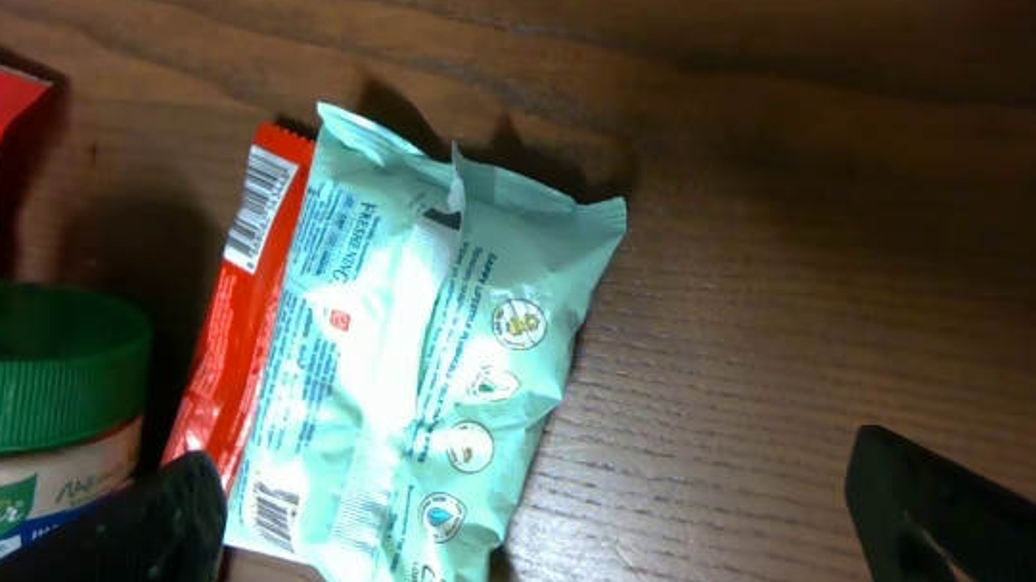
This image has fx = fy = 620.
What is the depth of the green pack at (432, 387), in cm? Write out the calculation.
Real size ≈ 7.0 cm
Opposite edges: (274, 336), (542, 423)
Apparent size = √((542 - 274)² + (423 - 336)²) = 282 px
Depth = focal length × real size / apparent size = 620 × 7.0 / 282 = 15.4 cm
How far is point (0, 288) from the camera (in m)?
0.183
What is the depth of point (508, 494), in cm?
15.7
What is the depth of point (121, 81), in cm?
18.9
